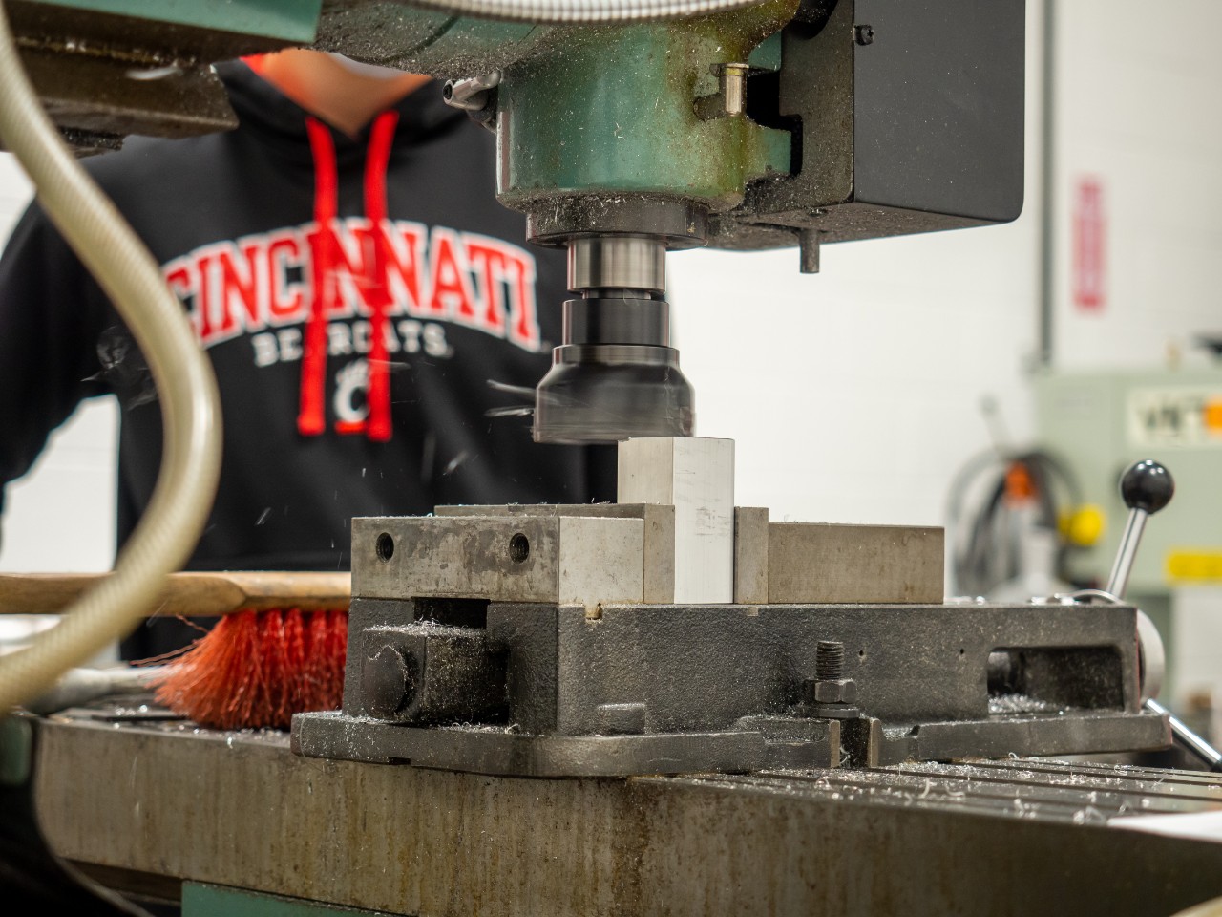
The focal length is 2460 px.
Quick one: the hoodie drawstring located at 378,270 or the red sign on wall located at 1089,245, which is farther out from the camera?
I'd go with the red sign on wall.

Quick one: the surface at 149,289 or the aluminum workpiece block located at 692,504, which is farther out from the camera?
I'd go with the aluminum workpiece block located at 692,504.

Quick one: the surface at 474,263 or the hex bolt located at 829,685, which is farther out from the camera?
I'd go with the surface at 474,263.

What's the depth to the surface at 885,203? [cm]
Somewhere near 130 centimeters.

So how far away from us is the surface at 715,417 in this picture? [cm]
It's about 378 centimeters away.

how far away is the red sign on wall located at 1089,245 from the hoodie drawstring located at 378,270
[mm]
They're about 2797 millimeters apart.

